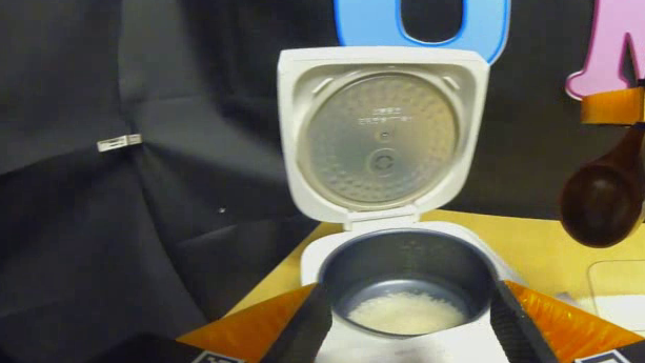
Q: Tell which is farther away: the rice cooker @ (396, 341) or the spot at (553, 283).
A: the spot at (553, 283)
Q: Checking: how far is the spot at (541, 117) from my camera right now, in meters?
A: about 0.469 m
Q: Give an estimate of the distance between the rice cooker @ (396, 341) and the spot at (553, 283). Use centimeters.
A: about 41.2 cm
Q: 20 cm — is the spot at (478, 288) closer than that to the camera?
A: no
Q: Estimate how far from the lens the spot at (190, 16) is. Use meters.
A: about 0.605 m
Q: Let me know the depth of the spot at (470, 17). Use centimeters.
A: about 41.3 cm
